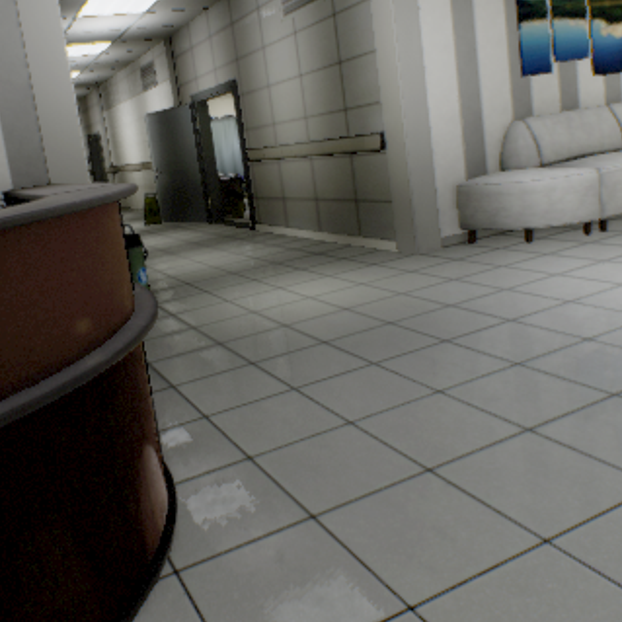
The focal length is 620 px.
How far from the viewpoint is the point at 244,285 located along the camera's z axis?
5.72m

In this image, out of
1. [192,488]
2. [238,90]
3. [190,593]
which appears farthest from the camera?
[238,90]

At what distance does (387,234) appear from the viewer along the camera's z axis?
6.51 metres

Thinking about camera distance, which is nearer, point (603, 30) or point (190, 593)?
point (190, 593)

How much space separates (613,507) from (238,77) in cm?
754

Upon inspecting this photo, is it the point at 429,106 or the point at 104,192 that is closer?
the point at 104,192

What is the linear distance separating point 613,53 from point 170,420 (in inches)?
255

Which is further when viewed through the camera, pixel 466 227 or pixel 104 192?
pixel 466 227

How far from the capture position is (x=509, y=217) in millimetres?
5982

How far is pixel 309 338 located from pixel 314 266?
219cm

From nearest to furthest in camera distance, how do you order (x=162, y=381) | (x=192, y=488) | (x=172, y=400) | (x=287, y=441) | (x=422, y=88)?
(x=192, y=488) → (x=287, y=441) → (x=172, y=400) → (x=162, y=381) → (x=422, y=88)

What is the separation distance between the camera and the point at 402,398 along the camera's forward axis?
3109 millimetres

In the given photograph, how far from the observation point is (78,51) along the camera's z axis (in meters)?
10.0

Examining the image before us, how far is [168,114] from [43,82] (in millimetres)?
6504

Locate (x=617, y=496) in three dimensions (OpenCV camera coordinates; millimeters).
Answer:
(947, 572, 2275)

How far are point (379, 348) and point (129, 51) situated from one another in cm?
954

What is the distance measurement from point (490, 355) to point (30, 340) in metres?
2.61

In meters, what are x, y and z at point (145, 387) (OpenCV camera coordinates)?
(-0.58, 0.26, 2.13)

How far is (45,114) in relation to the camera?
4161mm

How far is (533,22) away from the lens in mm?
6399

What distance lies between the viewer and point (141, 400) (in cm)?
204

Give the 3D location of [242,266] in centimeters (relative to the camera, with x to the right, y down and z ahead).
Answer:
(-77, -50, 661)

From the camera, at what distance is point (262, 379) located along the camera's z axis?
3.50 metres
